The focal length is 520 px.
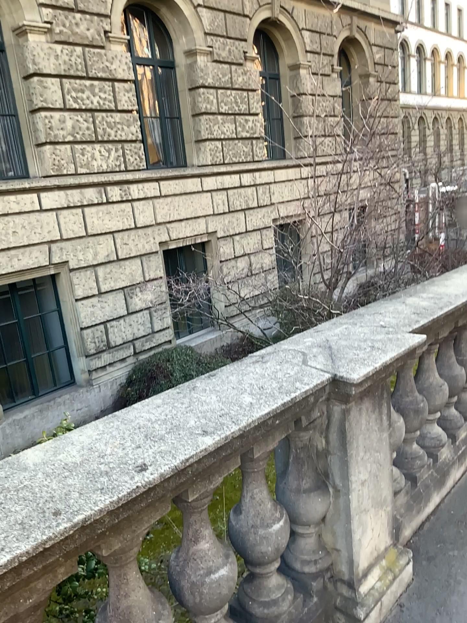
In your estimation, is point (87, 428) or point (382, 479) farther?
point (382, 479)

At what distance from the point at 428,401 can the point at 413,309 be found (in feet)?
2.13

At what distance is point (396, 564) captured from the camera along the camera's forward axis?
2072 mm

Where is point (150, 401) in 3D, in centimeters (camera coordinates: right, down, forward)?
(-22, 27, 142)

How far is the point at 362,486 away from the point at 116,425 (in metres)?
1.00

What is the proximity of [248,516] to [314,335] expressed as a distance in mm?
655

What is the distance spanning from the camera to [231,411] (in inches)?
51.7

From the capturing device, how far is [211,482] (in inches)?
54.4

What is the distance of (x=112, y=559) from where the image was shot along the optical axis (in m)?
1.22

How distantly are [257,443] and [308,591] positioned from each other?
0.69 meters

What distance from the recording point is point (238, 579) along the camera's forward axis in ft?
5.44

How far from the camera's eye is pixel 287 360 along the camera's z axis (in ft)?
5.37

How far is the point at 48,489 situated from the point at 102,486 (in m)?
0.10

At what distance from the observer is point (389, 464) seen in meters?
2.06

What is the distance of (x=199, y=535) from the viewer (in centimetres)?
143

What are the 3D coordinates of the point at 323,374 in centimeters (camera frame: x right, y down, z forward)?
(27, 21, 151)

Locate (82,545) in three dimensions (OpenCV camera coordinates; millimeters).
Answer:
(-303, 487, 1045)

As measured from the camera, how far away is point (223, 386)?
4.77 feet

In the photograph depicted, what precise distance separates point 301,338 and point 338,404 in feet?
0.91
